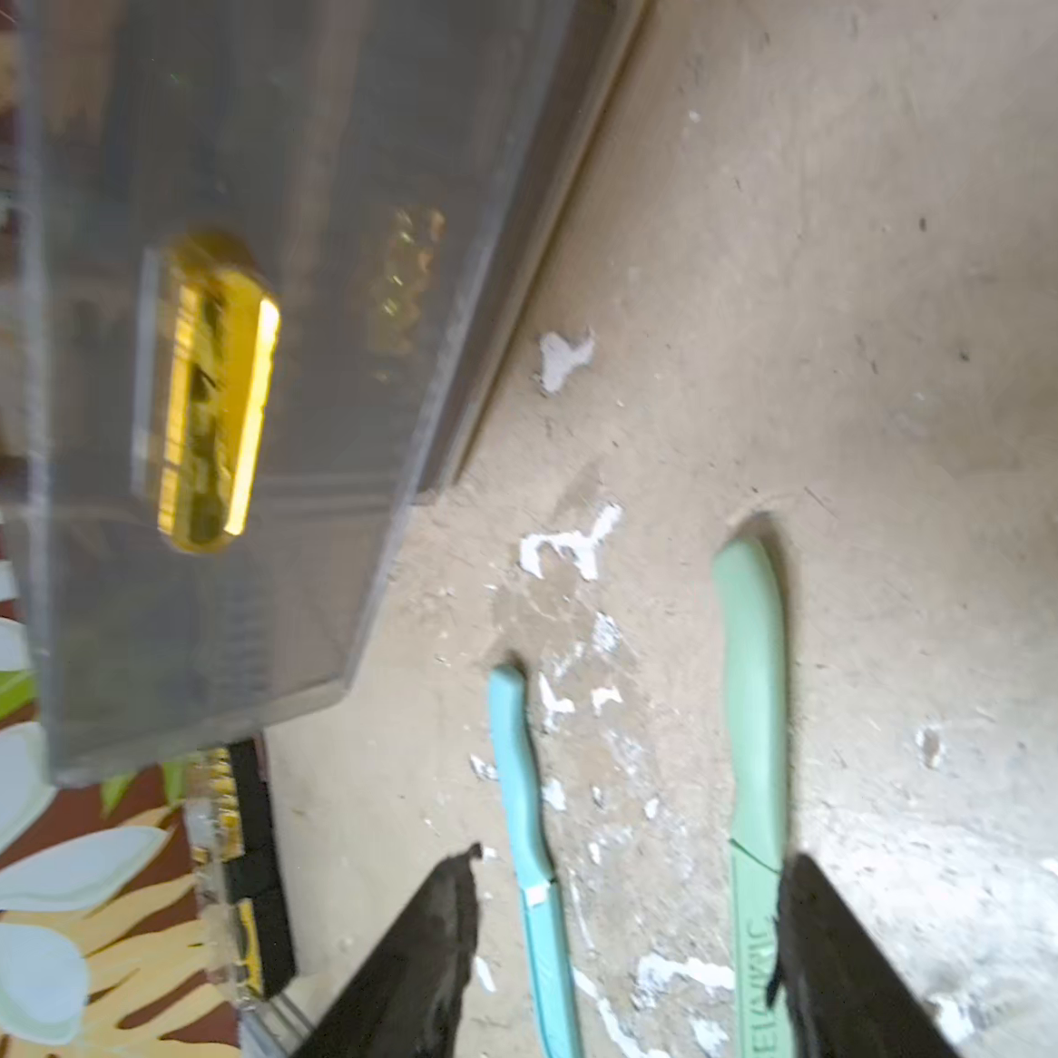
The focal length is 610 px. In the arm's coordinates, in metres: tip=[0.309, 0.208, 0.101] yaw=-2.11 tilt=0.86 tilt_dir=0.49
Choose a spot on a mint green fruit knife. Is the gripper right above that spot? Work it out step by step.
Mint green fruit knife: at (745, 580)
Going straight down, the gripper lands at: (867, 736)
Error right in the image ≈ -0.031 m
Error up in the image ≈ 0.036 m
Image right, in the arm's axes = (cos(yaw), sin(yaw)) = (cos(-2.11), sin(-2.11)) = (-0.513, -0.858)
Image up, in the arm's axes = (-sin(yaw), cos(yaw)) = (0.858, -0.513)
Move = error right × image right + error up × image up = -0.031 × (-0.513, -0.858) + 0.036 × (0.858, -0.513) = (0.047, 0.008) m
Target = tip + move = (0.309, 0.208) + (0.047, 0.008) = (0.356, 0.216) m
Length of the move = √(0.047² + 0.008²) = 0.048 m
Lined up (within 0.02 m)? 0.048 ≥ 0.02, so no
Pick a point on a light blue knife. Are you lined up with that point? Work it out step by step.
Light blue knife: at (522, 796)
Going straight down, the gripper lands at: (867, 736)
Error right in the image ≈ -0.138 m
Error up in the image ≈ -0.057 m
Image right, in the arm's axes = (cos(yaw), sin(yaw)) = (cos(-2.11), sin(-2.11)) = (-0.513, -0.858)
Image up, in the arm's axes = (-sin(yaw), cos(yaw)) = (0.858, -0.513)
Move = error right × image right + error up × image up = -0.138 × (-0.513, -0.858) + (-0.057) × (0.858, -0.513) = (0.022, 0.148) m
Target = tip + move = (0.309, 0.208) + (0.022, 0.148) = (0.331, 0.356) m
Length of the move = √(0.022² + 0.148²) = 0.150 m
Lined up (within 0.02 m)? 0.150 ≥ 0.02, so no
